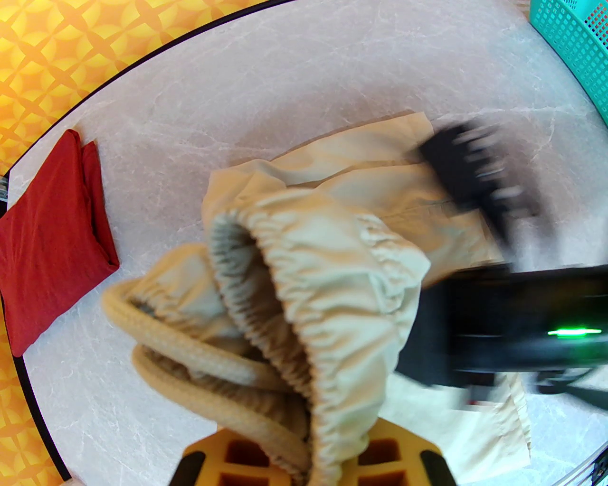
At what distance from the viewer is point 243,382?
0.208 feet

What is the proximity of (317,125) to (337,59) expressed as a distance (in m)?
0.09

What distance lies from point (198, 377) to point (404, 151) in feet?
0.85

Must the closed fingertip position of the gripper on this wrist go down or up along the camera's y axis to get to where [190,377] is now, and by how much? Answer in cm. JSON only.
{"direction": "up", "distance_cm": 1.9}

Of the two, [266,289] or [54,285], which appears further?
[54,285]

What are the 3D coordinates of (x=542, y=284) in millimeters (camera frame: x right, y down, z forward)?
(118, 15, 122)

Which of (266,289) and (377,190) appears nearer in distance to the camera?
(266,289)

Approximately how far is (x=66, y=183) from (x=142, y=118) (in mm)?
123

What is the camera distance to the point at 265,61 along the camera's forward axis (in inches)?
11.60

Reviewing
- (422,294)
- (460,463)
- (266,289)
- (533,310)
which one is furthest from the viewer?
(460,463)

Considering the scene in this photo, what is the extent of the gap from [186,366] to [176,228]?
0.25 m

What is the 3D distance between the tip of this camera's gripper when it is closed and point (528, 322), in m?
0.12

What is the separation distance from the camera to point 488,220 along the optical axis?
14.6 cm

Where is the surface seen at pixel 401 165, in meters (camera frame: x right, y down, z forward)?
(0.083, -0.075, 0.256)

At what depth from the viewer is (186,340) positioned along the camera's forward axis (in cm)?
6.1

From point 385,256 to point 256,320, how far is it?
0.105 feet

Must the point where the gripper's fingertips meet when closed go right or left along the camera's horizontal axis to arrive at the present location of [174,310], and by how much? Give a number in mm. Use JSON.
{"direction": "left", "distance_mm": 23}

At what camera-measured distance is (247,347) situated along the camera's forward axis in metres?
0.07

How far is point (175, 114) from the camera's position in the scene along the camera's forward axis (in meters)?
0.30

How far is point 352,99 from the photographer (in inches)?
10.99

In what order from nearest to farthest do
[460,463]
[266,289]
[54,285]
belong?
[266,289] → [460,463] → [54,285]

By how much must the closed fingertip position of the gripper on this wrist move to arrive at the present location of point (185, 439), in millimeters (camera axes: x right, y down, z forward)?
(-118, 148, 179)

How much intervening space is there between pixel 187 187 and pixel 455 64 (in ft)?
1.04

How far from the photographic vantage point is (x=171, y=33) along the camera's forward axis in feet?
1.03

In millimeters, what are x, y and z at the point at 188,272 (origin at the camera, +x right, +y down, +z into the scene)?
(-26, 4, 69)

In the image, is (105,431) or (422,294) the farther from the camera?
(105,431)

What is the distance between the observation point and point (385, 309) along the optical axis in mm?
66
